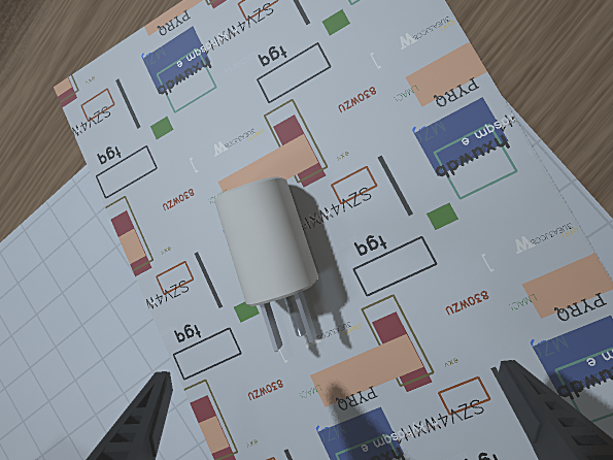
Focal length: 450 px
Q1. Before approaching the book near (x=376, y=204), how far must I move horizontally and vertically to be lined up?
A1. 23 millimeters to the right; 14 millimeters up.

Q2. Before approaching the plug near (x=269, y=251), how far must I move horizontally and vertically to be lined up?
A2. 17 millimeters to the left; 9 millimeters up.

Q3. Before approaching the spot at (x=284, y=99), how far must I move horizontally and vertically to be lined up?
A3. 11 millimeters to the left; 47 millimeters up.

